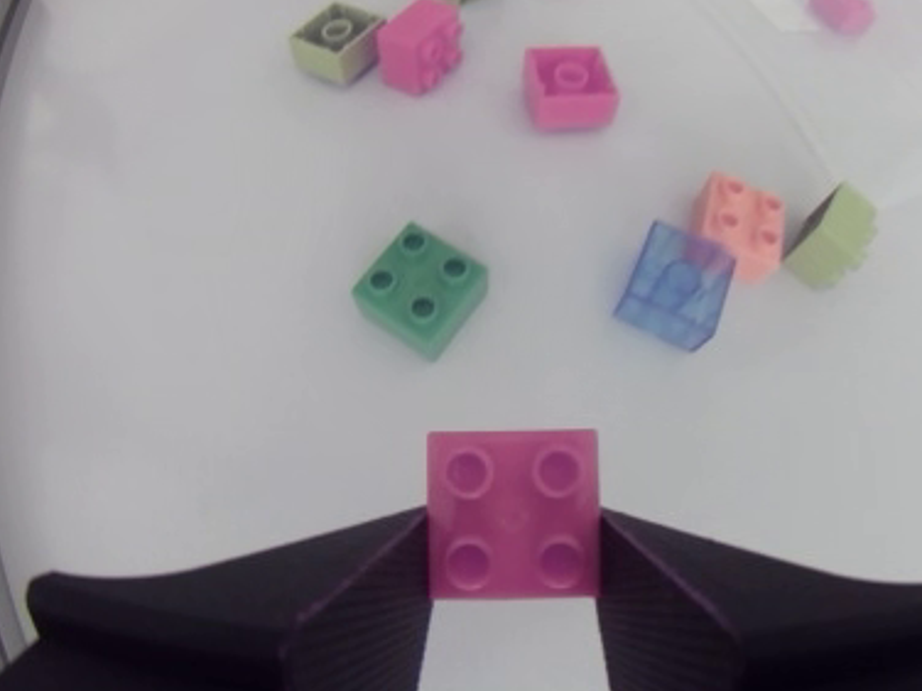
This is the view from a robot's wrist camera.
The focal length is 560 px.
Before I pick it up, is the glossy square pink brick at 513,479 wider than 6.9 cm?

no

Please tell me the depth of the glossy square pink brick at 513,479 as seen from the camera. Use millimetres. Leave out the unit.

97

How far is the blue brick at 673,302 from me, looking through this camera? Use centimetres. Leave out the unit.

17.1

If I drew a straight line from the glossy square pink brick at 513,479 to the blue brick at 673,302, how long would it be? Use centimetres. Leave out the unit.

9.7

